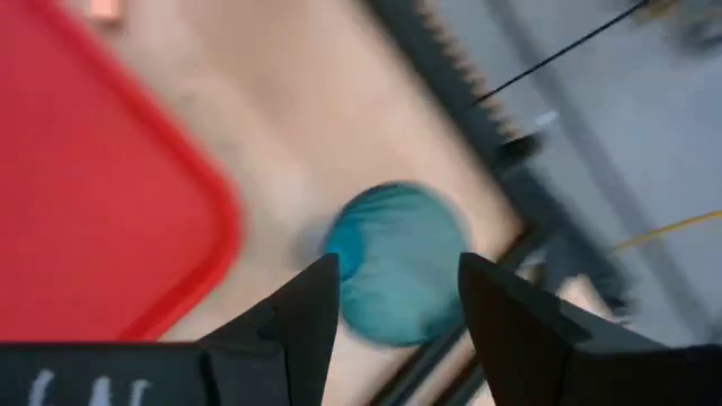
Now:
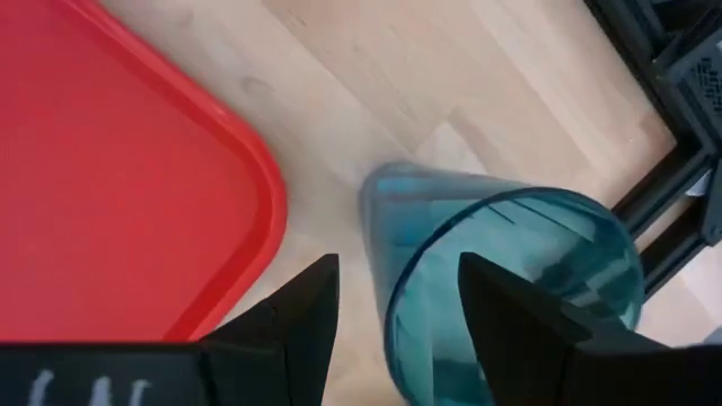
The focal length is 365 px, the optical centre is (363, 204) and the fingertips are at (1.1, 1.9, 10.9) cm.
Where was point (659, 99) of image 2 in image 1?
[506, 192]
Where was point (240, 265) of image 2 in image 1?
[193, 283]
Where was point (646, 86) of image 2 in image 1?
[497, 180]
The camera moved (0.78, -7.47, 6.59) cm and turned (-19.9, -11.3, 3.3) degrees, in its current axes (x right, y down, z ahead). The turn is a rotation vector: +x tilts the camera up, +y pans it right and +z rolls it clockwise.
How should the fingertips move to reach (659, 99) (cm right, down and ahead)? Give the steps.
Same point in image 1: (506, 192)
Lens distortion: small
With the camera's turn undone = (506, 192) rotated by (19.9, 11.3, -3.3) degrees = (610, 36)
Shift in y = 36 - 99 = -63 px
Pixels from centre = 36 - 204 = -168 px
Depth = (focal length · move down - pixels from centre · move ahead) / shift = (365 · (-7.47) - (-168) · 6.59) / (-63) = (-2726.55 - (-1107.12)) / (-63) = -1619.43 / (-63) = 25.7 cm
Right of the camera ≈ 21.1 cm
Down from the camera ≈ -7.5 cm
From the fingertips = (right, down, depth) - fingertips = (21.1, -7.5, 25.7) - (1.1, 1.9, 10.9) = (20.0, -9.4, 14.8) cm
Between the fingers? no
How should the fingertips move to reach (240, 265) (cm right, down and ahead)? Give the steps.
Same point in image 1: (193, 283)
Lens distortion: small
With the camera's turn undone = (193, 283) rotated by (19.9, 11.3, -3.3) degrees = (278, 160)
Shift in y = 160 - 265 = -105 px
Pixels from centre = 160 - 204 = -44 px
Depth = (focal length · move down - pixels from centre · move ahead) / shift = (365 · (-7.47) - (-44) · 6.59) / (-105) = (-2726.55 - (-289.96)) / (-105) = -2436.59 / (-105) = 23.2 cm
Right of the camera = (x - centre x) · depth / focal length = (240 - 363) · 23.2 / 365 = -7.8 cm
Down from the camera = (y - centre y) · depth / focal length = (265 - 204) · 23.2 / 365 = 3.9 cm
From the fingertips = (right, down, depth) - fingertips = (-7.8, 3.9, 23.2) - (1.1, 1.9, 10.9) = (-8.9, 2.0, 12.3) cm
Between the fingers? no
